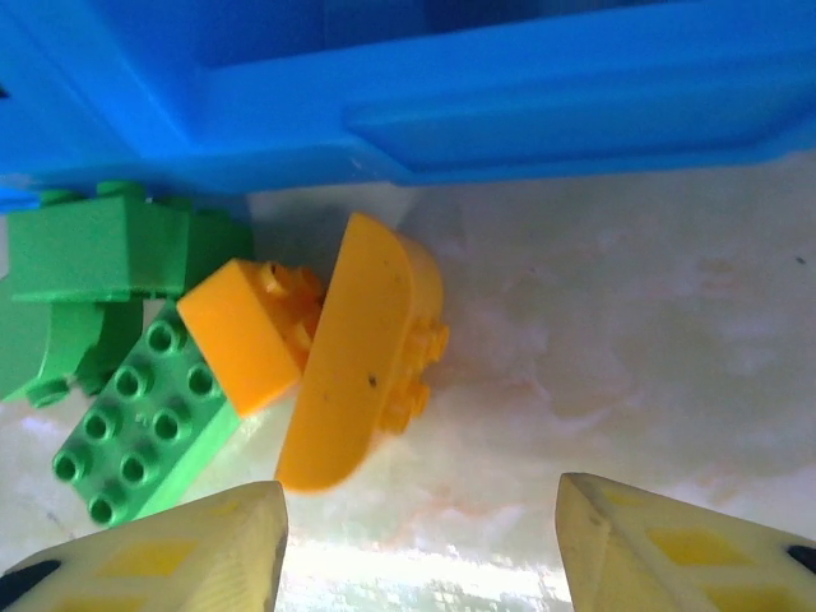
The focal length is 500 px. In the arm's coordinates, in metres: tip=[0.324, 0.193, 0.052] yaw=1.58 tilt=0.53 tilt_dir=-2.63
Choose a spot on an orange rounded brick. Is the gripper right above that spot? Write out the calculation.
Orange rounded brick: pixel (362, 369)
Spot straight below the gripper: (460, 447)
Error right in the picture ≈ -0.015 m
Error up in the picture ≈ 0.024 m
Picture right, in the arm's axes = (cos(yaw), sin(yaw)) = (cos(1.58), sin(1.58)) = (-0.009, 1.000)
Picture up, in the arm's axes = (-sin(yaw), cos(yaw)) = (-1.000, -0.009)
Move = error right * picture right + error up * picture up = -0.015 * (-0.009, 1.000) + 0.024 * (-1.000, -0.009) = (-0.024, -0.015) m
Target = tip + move = (0.324, 0.193) + (-0.024, -0.015) = (0.300, 0.178) m
Distance to move = sqrt((-0.024)^2 + (-0.015)^2) = 0.028 m
Lined up (within 0.02 m)? 0.028 >= 0.02, so no
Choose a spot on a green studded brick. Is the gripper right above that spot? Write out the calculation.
Green studded brick: pixel (135, 434)
Spot straight below the gripper: (460, 447)
Error right in the picture ≈ -0.085 m
Error up in the picture ≈ 0.005 m
Picture right, in the arm's axes = (cos(yaw), sin(yaw)) = (cos(1.58), sin(1.58)) = (-0.009, 1.000)
Picture up, in the arm's axes = (-sin(yaw), cos(yaw)) = (-1.000, -0.009)
Move = error right * picture right + error up * picture up = -0.085 * (-0.009, 1.000) + 0.005 * (-1.000, -0.009) = (-0.004, -0.085) m
Target = tip + move = (0.324, 0.193) + (-0.004, -0.085) = (0.320, 0.108) m
Distance to move = sqrt((-0.004)^2 + (-0.085)^2) = 0.085 m
Lined up (within 0.02 m)? 0.085 >= 0.02, so no
